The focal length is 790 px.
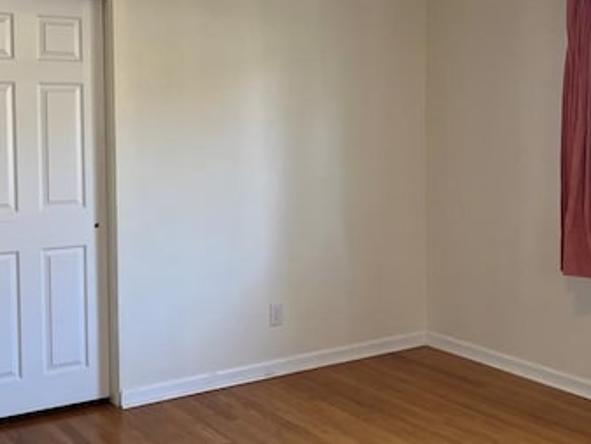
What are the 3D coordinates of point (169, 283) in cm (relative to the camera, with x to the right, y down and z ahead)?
(-64, 31, 405)

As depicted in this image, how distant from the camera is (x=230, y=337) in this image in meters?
4.27

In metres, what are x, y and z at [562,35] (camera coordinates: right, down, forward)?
(1.35, -0.94, 3.98)

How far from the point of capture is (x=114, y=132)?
381 cm

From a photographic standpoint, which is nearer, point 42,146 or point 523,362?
point 42,146

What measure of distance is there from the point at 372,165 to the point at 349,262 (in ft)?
1.93

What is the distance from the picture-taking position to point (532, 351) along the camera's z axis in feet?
14.3

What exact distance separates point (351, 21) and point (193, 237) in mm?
1559

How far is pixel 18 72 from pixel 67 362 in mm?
1415

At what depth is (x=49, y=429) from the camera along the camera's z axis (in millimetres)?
3672

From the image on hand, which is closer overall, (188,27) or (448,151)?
(188,27)

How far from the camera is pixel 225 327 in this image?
4.25 m

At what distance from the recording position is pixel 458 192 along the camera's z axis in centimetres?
470

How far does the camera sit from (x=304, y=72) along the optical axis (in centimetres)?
438

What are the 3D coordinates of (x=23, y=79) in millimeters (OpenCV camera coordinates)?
(-1267, -662, 3621)

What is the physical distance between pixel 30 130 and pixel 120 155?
0.43 metres

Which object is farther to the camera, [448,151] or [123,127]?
[448,151]

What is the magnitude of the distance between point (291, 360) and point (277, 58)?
1676 millimetres

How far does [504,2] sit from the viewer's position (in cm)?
428

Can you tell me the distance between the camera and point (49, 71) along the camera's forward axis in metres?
3.68

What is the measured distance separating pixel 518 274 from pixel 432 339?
824 millimetres
